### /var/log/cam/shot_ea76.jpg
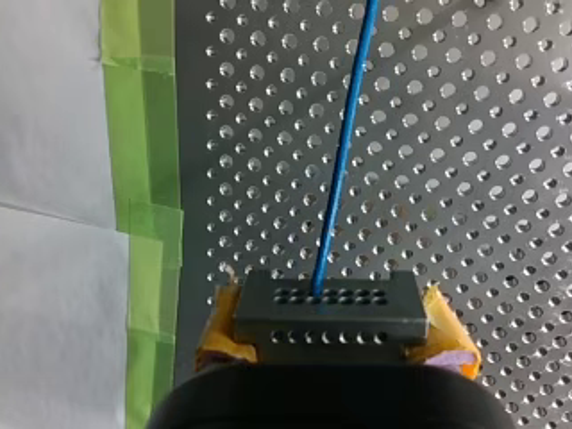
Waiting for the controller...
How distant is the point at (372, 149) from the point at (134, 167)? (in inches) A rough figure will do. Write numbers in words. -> seven inches
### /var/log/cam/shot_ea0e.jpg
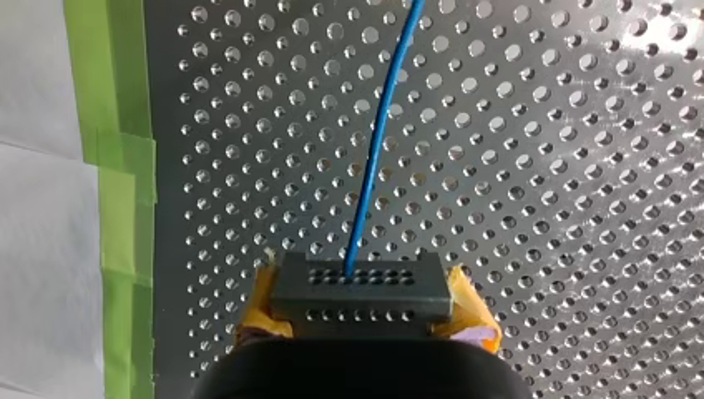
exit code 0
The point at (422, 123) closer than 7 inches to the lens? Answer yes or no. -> no
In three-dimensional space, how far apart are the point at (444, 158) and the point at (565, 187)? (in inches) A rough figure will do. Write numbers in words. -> three inches
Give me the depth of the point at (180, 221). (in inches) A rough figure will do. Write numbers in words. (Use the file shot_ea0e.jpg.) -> fourteen inches
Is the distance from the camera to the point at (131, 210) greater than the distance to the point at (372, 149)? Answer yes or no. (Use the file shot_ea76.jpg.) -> yes
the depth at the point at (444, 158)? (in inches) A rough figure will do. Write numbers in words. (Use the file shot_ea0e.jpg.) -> twelve inches
